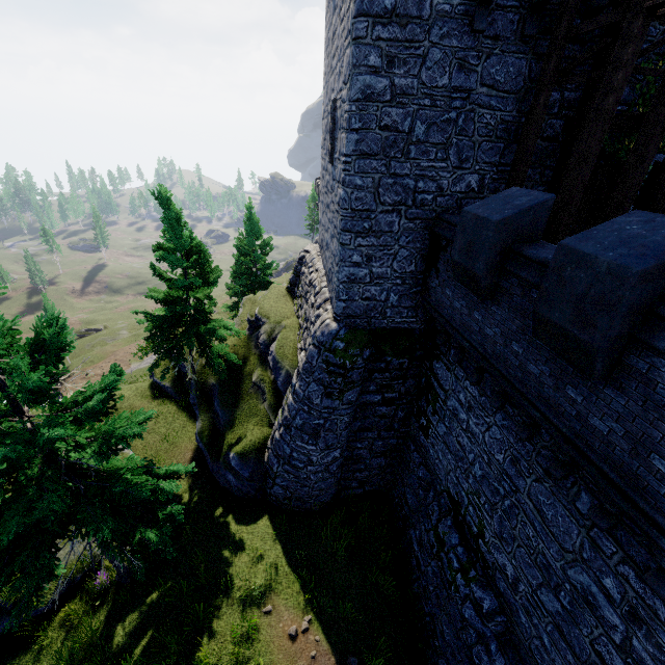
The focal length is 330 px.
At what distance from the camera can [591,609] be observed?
6.16 meters

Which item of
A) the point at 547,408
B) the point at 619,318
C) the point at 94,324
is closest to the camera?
the point at 619,318

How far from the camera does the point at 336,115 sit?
11109 mm

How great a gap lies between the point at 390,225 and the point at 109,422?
930cm

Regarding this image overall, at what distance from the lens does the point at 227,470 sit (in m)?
14.3

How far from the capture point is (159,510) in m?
9.11

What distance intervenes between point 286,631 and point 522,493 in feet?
26.6

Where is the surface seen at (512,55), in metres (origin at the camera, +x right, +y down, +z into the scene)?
(4.54, -6.97, 8.37)

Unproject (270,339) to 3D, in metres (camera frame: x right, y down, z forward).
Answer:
(-3.25, 0.35, 17.45)

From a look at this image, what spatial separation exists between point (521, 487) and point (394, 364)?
5.55 metres

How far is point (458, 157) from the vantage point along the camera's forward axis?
9414 mm

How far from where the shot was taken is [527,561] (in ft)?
25.3

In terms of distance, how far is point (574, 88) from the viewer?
349 inches

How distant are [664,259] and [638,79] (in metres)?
8.49

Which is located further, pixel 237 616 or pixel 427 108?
pixel 237 616

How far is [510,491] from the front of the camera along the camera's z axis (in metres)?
8.15

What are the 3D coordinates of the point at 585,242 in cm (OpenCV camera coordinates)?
(384, -136, 505)

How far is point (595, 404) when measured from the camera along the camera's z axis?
537 cm

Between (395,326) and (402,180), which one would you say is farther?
(395,326)

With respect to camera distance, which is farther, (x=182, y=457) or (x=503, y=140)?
(x=182, y=457)

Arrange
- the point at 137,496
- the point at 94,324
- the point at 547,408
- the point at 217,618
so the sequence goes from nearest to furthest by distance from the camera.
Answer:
the point at 547,408
the point at 137,496
the point at 217,618
the point at 94,324

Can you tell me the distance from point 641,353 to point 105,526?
10.3 meters

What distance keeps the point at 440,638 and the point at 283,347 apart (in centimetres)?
1163
